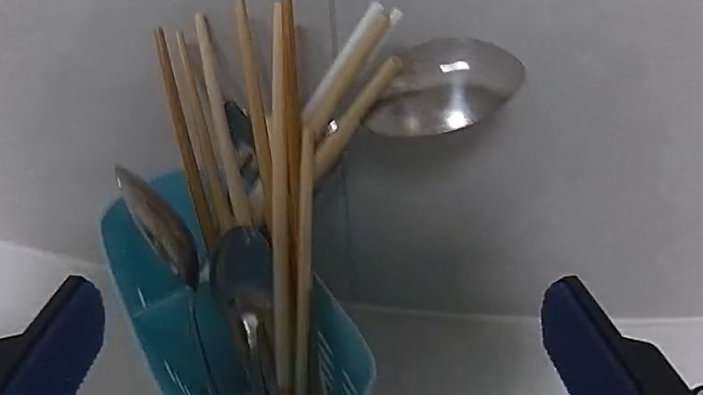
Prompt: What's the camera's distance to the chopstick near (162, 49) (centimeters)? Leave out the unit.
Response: 24.1

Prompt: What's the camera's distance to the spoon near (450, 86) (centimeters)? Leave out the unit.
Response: 18.1

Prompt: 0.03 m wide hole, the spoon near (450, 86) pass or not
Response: No.

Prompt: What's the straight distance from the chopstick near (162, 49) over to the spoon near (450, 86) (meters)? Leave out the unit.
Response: 0.133

